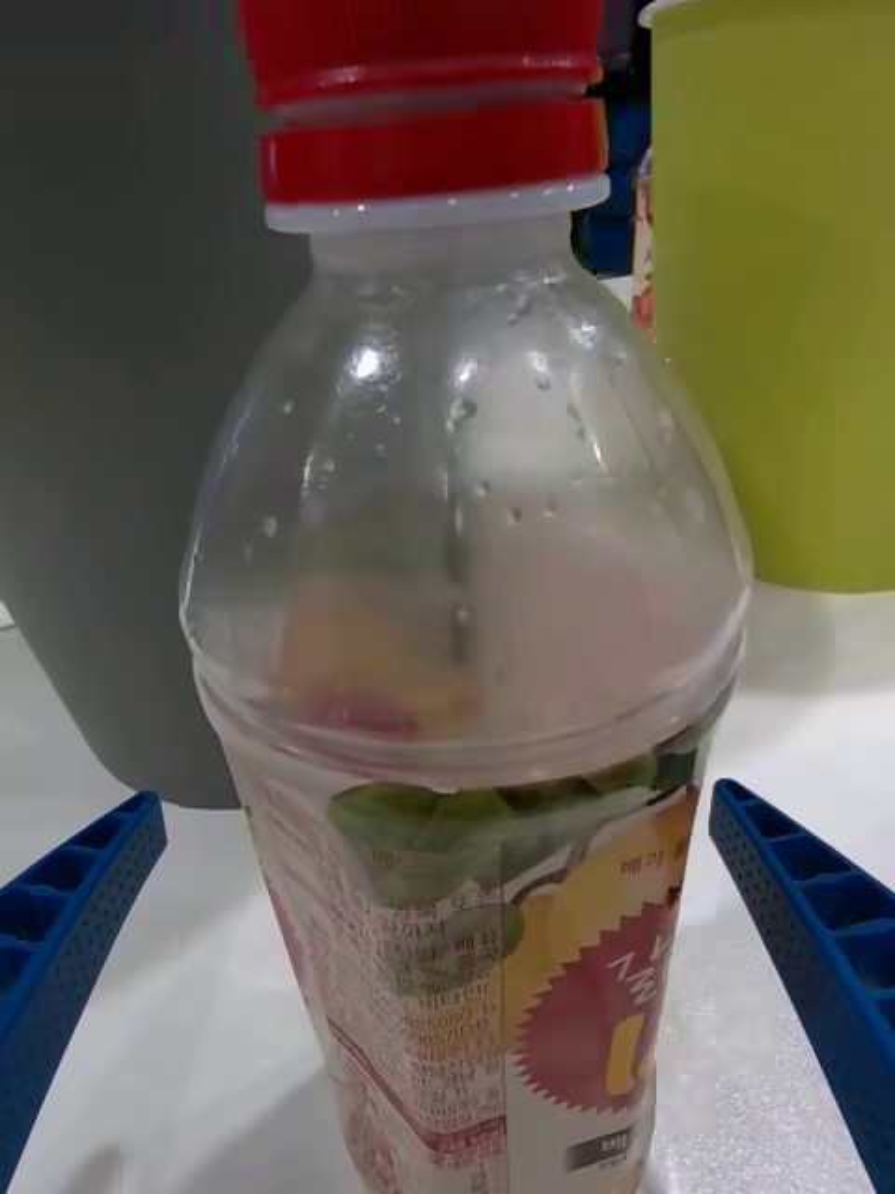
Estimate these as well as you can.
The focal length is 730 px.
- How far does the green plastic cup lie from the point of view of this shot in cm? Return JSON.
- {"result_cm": 25.7}
